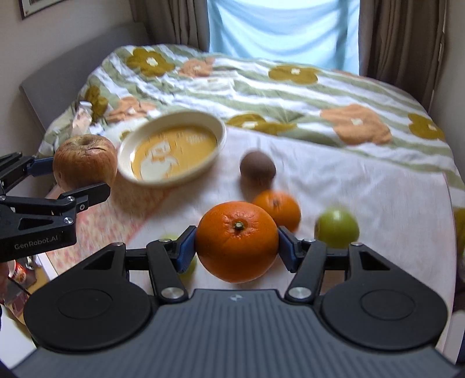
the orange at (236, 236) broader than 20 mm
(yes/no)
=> yes
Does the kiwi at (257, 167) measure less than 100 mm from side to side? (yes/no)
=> yes
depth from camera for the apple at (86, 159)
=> 152 mm
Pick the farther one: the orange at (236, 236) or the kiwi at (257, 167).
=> the kiwi
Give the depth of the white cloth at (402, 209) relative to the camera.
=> 251 mm
